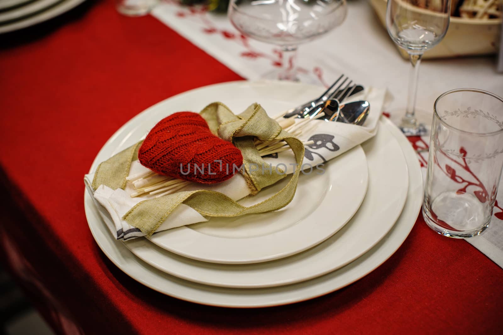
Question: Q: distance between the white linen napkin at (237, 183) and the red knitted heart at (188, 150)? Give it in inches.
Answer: 2.1 in.

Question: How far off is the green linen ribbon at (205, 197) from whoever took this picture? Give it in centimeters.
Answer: 53.5 cm.

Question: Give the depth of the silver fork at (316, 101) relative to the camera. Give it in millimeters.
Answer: 642 mm.

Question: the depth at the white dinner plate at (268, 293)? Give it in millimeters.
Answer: 496 mm.

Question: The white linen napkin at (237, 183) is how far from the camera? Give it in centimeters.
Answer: 55.3 cm.

